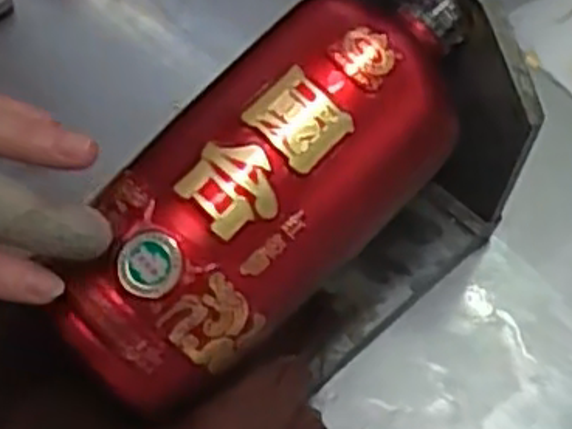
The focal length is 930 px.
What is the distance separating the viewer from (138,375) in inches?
12.49

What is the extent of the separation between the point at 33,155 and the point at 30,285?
1.62 inches

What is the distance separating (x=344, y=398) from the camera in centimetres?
40.1

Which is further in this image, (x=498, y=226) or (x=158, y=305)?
(x=498, y=226)

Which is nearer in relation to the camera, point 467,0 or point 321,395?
point 467,0

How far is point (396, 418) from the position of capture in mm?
395

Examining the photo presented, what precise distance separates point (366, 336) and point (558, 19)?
0.759 ft

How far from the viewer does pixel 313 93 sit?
31.4 cm

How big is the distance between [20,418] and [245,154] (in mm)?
128

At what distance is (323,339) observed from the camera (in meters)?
0.396

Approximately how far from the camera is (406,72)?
0.321 meters

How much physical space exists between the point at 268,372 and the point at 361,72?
0.394 feet

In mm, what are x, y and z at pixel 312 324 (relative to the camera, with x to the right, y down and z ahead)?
(11, 46, 392)

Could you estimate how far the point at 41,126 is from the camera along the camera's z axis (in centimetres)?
29.1

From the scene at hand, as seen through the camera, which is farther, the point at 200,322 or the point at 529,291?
the point at 529,291

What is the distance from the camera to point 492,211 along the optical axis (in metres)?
0.425

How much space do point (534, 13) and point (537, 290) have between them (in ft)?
0.570

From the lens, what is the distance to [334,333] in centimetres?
40.0

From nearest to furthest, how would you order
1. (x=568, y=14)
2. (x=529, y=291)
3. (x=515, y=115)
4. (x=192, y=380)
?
(x=192, y=380) → (x=515, y=115) → (x=529, y=291) → (x=568, y=14)

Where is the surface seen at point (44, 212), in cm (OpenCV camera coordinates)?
(-7.6, 0.0, 29.1)

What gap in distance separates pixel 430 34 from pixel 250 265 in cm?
11.4

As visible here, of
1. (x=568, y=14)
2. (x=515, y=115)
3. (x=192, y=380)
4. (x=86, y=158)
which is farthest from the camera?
(x=568, y=14)

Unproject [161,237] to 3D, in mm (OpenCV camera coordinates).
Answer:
(-42, 8, 310)
